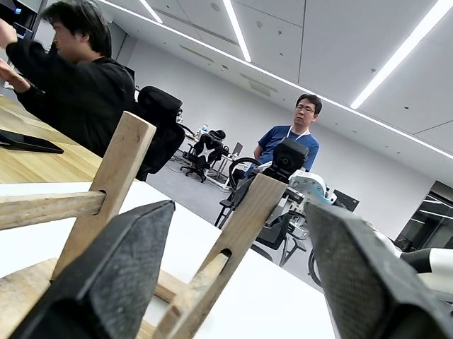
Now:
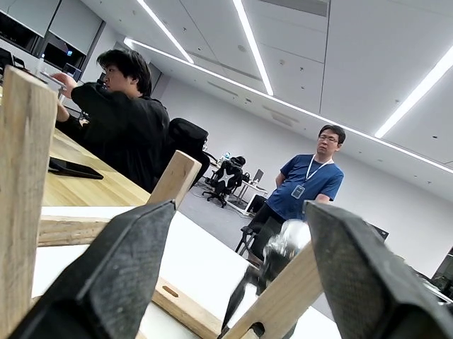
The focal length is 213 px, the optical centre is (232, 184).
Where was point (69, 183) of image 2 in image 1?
[23, 158]
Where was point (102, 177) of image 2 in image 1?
[62, 151]
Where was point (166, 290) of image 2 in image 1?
hidden
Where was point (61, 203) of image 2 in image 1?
[14, 180]
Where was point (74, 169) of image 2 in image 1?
[29, 142]
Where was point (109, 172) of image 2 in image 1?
[70, 146]
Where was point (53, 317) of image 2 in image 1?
on the gripper
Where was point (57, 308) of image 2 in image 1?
on the gripper
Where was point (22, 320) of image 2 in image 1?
on the gripper
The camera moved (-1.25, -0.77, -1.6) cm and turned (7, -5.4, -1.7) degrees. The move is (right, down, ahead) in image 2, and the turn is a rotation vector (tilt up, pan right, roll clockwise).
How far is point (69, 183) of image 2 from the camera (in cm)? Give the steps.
Same point in image 1: (23, 158)
Lens distortion: small
Without the rotation = (23, 158) rotated by (-7, 5.4, 1.7) degrees = (61, 180)
Shift in x = 61 − 69 = -8 px, too small to triangulate
Estimated depth ≈ 56.2 cm
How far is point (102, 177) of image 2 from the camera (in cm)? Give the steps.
Same point in image 1: (62, 151)
Lens distortion: small
Without the rotation = (62, 151) rotated by (-7, 5.4, 1.7) degrees = (95, 174)
Shift in x = 95 − 102 = -7 px, too small to triangulate
Estimated depth ≈ 70.7 cm
